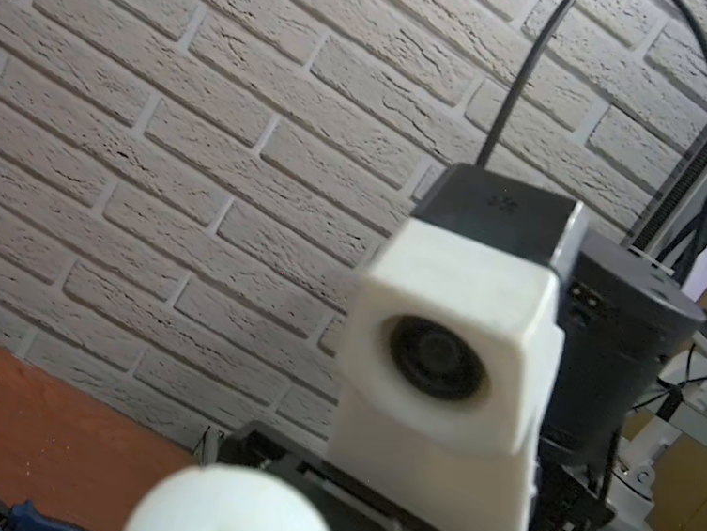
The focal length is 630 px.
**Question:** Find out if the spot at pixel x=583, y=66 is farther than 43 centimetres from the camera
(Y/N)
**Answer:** Y

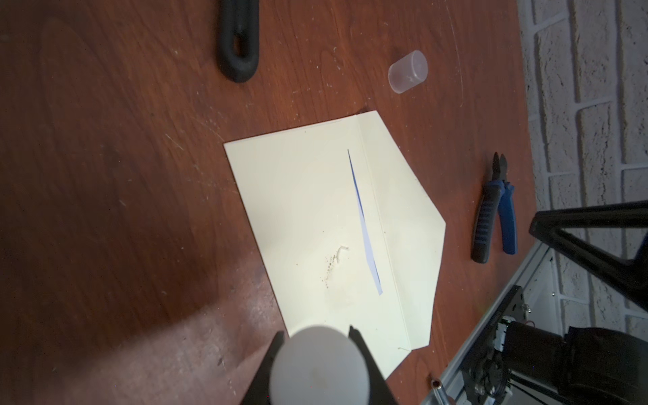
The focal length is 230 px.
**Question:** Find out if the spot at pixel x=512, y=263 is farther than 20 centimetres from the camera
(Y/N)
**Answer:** Y

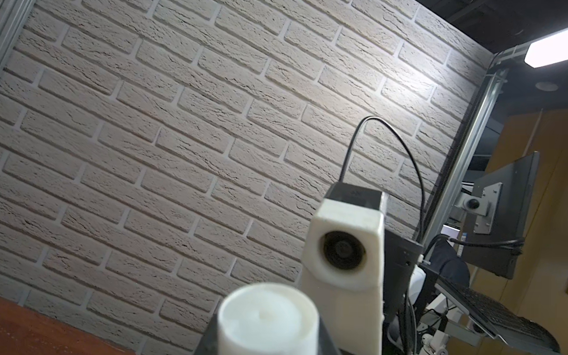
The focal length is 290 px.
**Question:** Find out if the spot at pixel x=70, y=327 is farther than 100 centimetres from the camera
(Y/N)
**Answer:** N

